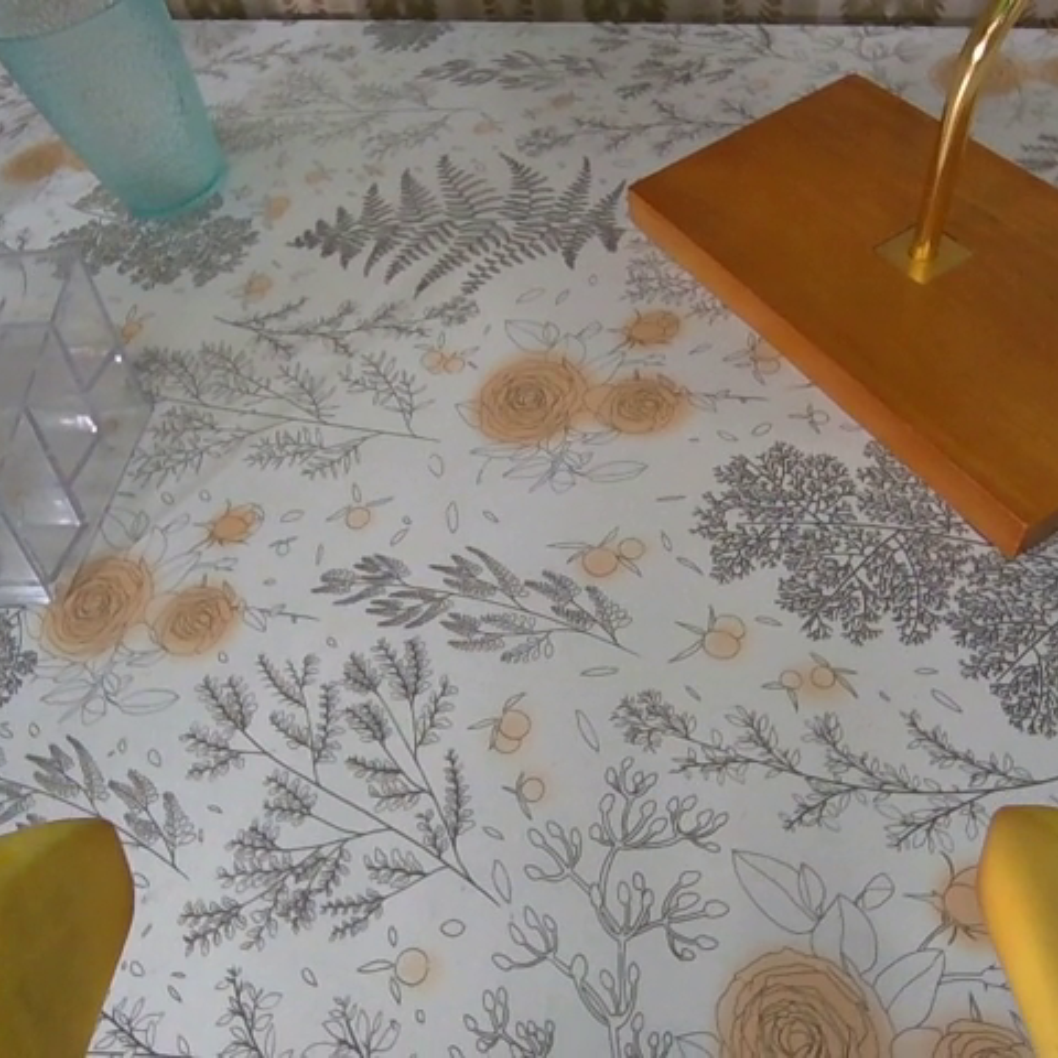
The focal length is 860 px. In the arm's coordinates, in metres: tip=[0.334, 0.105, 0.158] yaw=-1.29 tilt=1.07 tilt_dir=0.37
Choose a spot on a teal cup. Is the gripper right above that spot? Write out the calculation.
Teal cup: at (100, 65)
Going straight down, the gripper lands at: (647, 1016)
Error right in the image ≈ -0.197 m
Error up in the image ≈ 0.347 m
Image right, in the arm's axes = (cos(yaw), sin(yaw)) = (cos(-1.29), sin(-1.29)) = (0.277, -0.961)
Image up, in the arm's axes = (-sin(yaw), cos(yaw)) = (0.961, 0.277)
Move = error right × image right + error up × image up = -0.197 × (0.277, -0.961) + 0.347 × (0.961, 0.277) = (0.279, 0.285) m
Target = tip + move = (0.334, 0.105) + (0.279, 0.285) = (0.613, 0.390) m
Length of the move = √(0.279² + 0.285²) = 0.399 m
Lined up (within 0.02 m)? 0.399 ≥ 0.02, so no
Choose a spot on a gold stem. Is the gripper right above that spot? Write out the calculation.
Gold stem: at (951, 153)
Going straight down, the gripper lands at: (647, 1016)
Error right in the image ≈ 0.121 m
Error up in the image ≈ 0.233 m
Image right, in the arm's axes = (cos(yaw), sin(yaw)) = (cos(-1.29), sin(-1.29)) = (0.277, -0.961)
Image up, in the arm's axes = (-sin(yaw), cos(yaw)) = (0.961, 0.277)
Move = error right × image right + error up × image up = 0.121 × (0.277, -0.961) + 0.233 × (0.961, 0.277) = (0.257, -0.052) m
Target = tip + move = (0.334, 0.105) + (0.257, -0.052) = (0.591, 0.053) m
Length of the move = √(0.257² + (-0.052)²) = 0.262 m
Lined up (within 0.02 m)? 0.262 ≥ 0.02, so no
